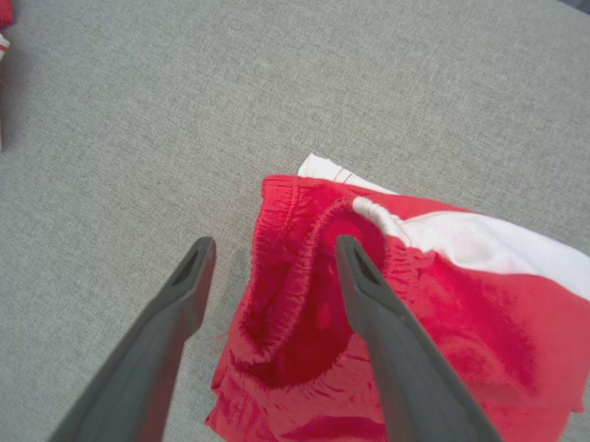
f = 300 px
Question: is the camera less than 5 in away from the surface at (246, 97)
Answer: No

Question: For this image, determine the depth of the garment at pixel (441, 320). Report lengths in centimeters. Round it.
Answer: 13 cm

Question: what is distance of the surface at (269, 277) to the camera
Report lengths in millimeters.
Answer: 138 mm

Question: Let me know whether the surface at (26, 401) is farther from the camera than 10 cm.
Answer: Yes

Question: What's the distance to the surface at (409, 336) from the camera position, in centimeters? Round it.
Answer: 7 cm

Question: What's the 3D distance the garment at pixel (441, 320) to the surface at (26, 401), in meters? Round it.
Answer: 0.26 m

